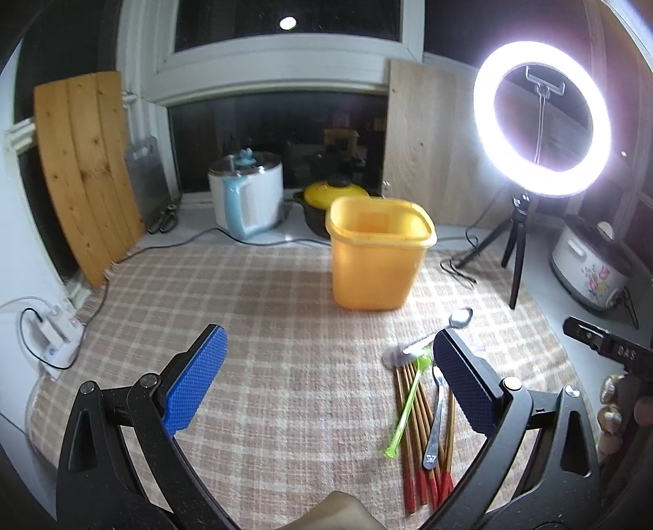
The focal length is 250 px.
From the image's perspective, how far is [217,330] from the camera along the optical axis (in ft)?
0.32

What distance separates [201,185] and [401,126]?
0.59 metres

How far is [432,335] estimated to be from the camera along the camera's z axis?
335 mm

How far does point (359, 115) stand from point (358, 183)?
0.20m

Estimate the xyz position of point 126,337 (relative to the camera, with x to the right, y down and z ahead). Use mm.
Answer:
(-321, 126, 291)

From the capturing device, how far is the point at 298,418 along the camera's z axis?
0.24 m

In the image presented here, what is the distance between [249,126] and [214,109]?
0.12 metres

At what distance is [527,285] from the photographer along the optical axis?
428 mm

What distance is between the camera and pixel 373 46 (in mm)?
416

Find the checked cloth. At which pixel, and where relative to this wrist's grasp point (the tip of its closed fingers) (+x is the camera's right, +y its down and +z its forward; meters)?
(253, 309), offset (-0.113, 0.044, 0.238)

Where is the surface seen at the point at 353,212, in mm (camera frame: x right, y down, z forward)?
(39, -71, 380)

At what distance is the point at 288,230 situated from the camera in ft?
1.83

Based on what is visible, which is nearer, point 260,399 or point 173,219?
point 260,399

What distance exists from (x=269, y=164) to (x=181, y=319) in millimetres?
344

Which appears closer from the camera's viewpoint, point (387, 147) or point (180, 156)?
point (387, 147)

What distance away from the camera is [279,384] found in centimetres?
27.5

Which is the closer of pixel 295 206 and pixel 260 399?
pixel 260 399

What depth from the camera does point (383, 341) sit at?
0.33 m
